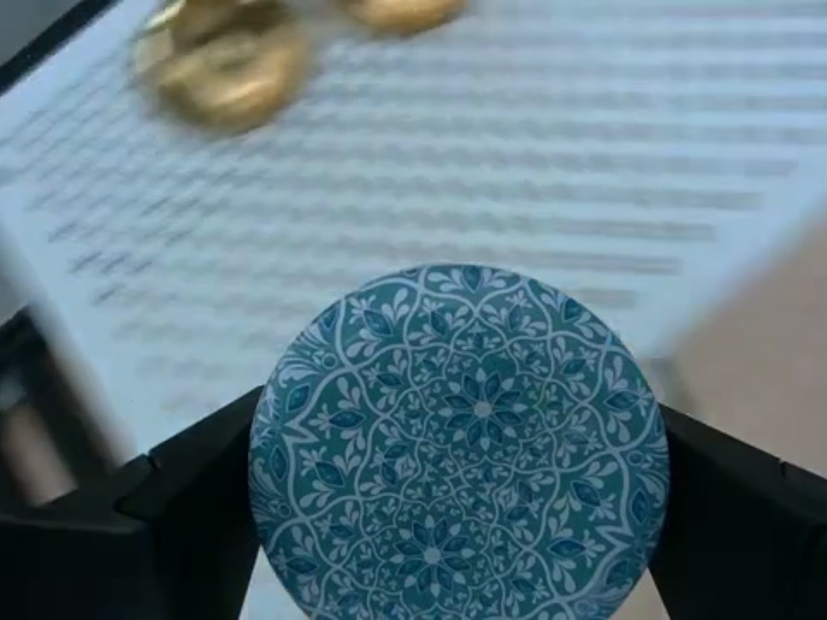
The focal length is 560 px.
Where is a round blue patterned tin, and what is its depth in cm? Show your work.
Pixel: (459, 438)
Edge pixels: (250, 442), (665, 442)
Size in the image = 665 - 250 = 415 px
Actual size ≈ 6.2 cm
Depth = focal length * actual size / size in the image = 560 * 6.2 / 415 = 8.4 cm
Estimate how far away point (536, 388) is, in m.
0.086
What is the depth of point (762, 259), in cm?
17.4
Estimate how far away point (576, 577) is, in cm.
8.7
